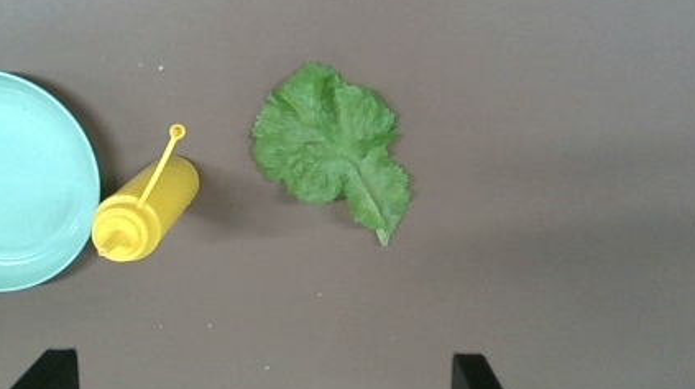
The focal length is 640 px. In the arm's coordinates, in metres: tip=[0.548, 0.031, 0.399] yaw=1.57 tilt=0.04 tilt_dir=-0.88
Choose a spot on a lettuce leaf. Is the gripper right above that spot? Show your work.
Lettuce leaf: at (326, 130)
Going straight down, the gripper lands at: (309, 143)
Error right in the picture ≈ 0.014 m
Error up in the picture ≈ 0.012 m
Picture right, in the arm's axes = (cos(yaw), sin(yaw)) = (cos(1.57), sin(1.57)) = (0.001, 1.000)
Picture up, in the arm's axes = (-sin(yaw), cos(yaw)) = (-1.000, 0.001)
Move = error right × picture right + error up × picture up = 0.014 × (0.001, 1.000) + 0.012 × (-1.000, 0.001) = (-0.012, 0.014) m
Goal = tip + move = (0.548, 0.031) + (-0.012, 0.014) = (0.536, 0.045) m
Length of the move = √((-0.012)² + 0.014²) = 0.018 m
Lined up (within 0.02 m)? 0.018 < 0.02, so yes
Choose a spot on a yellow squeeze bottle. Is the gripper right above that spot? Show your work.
Yellow squeeze bottle: at (135, 217)
Going straight down, the gripper lands at: (309, 143)
Error right in the picture ≈ -0.111 m
Error up in the picture ≈ -0.026 m
Picture right, in the arm's axes = (cos(yaw), sin(yaw)) = (cos(1.57), sin(1.57)) = (0.001, 1.000)
Picture up, in the arm's axes = (-sin(yaw), cos(yaw)) = (-1.000, 0.001)
Move = error right × picture right + error up × picture up = -0.111 × (0.001, 1.000) + (-0.026) × (-1.000, 0.001) = (0.026, -0.111) m
Goal = tip + move = (0.548, 0.031) + (0.026, -0.111) = (0.574, -0.080) m
Length of the move = √(0.026² + (-0.111)²) = 0.114 m
Lined up (within 0.02 m)? 0.114 ≥ 0.02, so no
